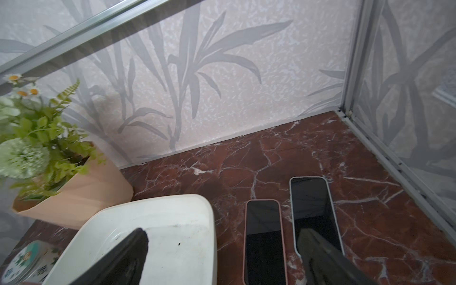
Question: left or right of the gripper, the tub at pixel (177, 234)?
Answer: left

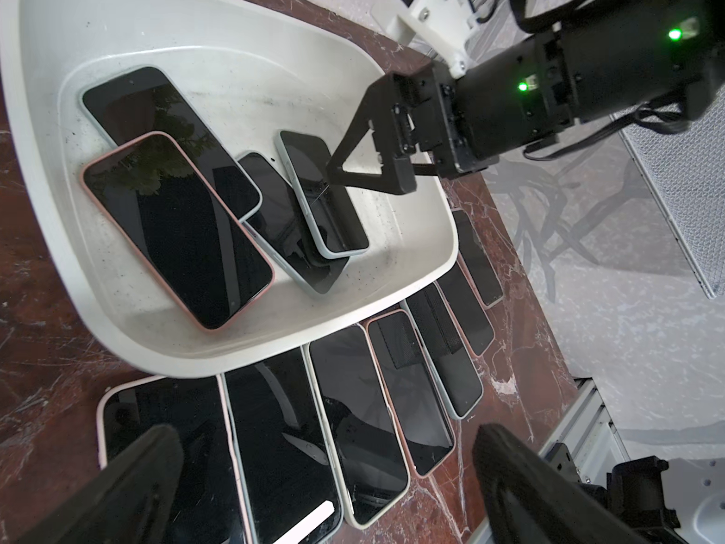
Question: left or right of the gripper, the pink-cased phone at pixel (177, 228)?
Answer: left

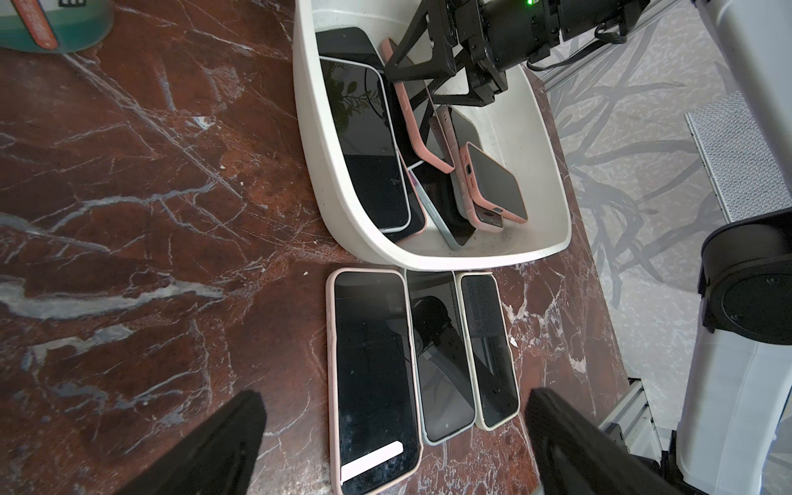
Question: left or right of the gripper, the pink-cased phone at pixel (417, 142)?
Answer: right

